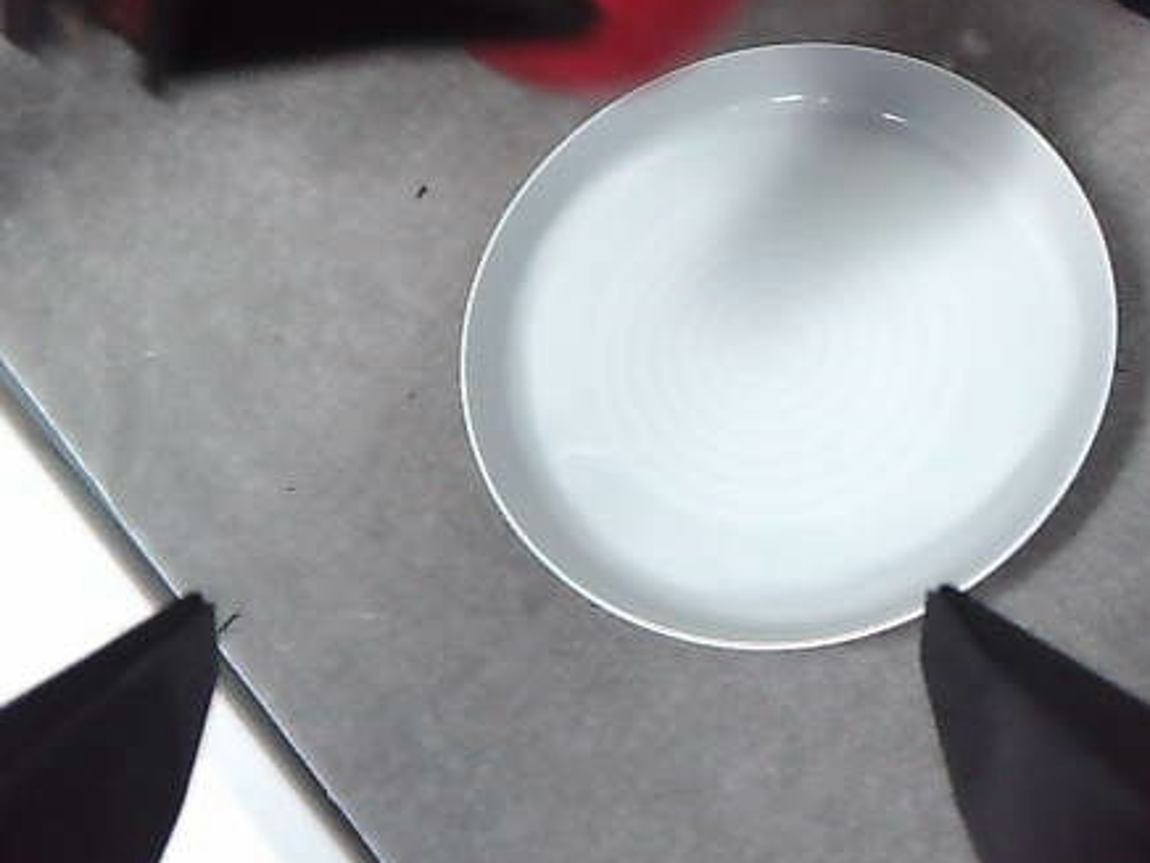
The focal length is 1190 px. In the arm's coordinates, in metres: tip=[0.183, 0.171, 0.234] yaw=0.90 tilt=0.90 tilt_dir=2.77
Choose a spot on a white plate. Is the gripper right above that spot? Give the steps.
White plate: pixel (792, 331)
Where the gripper would land: (860, 821)
Error right in the picture ≈ -0.003 m
Error up in the picture ≈ 0.134 m
Picture right, in the arm's axes = (cos(yaw), sin(yaw)) = (cos(0.90), sin(0.90)) = (0.622, 0.783)
Picture up, in the arm's axes = (-sin(yaw), cos(yaw)) = (-0.783, 0.622)
Move = error right × picture right + error up × picture up = -0.003 × (0.622, 0.783) + 0.134 × (-0.783, 0.622) = (-0.107, 0.081) m
New position = tip + move = (0.183, 0.171) + (-0.107, 0.081) = (0.076, 0.252) m
Distance to move = √((-0.107)² + 0.081²) = 0.134 m
Lined up (within 0.02 m)? 0.134 ≥ 0.02, so no
